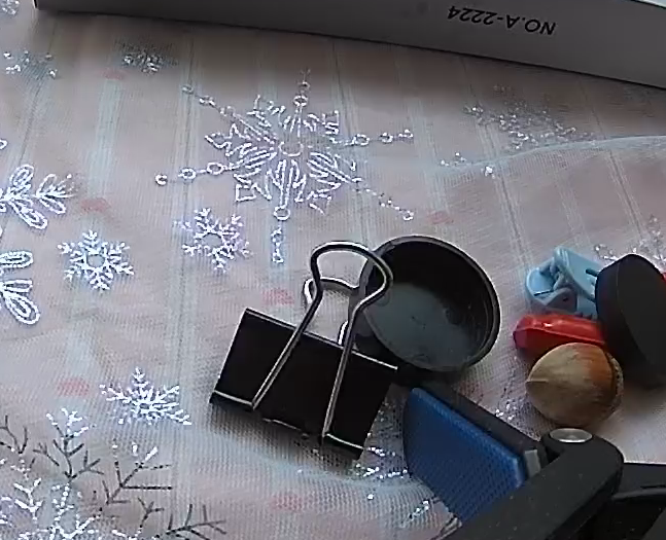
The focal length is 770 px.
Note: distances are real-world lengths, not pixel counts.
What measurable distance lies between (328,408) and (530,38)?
14.7 centimetres

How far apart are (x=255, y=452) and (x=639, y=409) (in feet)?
0.30

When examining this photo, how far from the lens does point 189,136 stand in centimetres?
19.7

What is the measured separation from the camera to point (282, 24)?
0.743 ft

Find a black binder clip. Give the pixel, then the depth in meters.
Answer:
(305,367), 0.153 meters

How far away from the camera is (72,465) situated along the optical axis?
13.8cm

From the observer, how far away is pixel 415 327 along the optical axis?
0.17 metres

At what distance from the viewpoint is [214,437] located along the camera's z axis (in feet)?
0.49

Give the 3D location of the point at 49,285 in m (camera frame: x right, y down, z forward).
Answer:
(-0.062, 0.004, 0.162)

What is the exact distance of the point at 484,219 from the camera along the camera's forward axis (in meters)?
0.20

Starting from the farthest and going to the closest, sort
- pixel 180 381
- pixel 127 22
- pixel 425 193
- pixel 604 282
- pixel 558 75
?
pixel 558 75 → pixel 127 22 → pixel 425 193 → pixel 604 282 → pixel 180 381

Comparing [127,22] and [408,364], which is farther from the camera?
[127,22]

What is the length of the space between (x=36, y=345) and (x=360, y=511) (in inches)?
2.96

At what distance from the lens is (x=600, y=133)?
0.766 ft

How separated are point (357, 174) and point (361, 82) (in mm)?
38

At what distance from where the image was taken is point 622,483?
9.6cm

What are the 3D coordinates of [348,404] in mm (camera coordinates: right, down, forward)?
(4, 27, 152)

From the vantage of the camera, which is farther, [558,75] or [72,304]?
[558,75]
